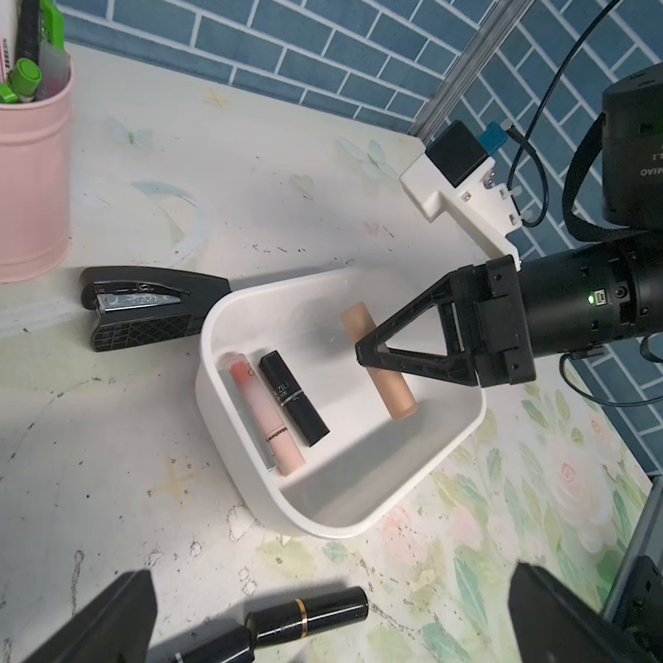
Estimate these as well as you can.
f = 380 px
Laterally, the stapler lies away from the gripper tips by 12.6 cm left.
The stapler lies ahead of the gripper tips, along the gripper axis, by 19.3 cm.
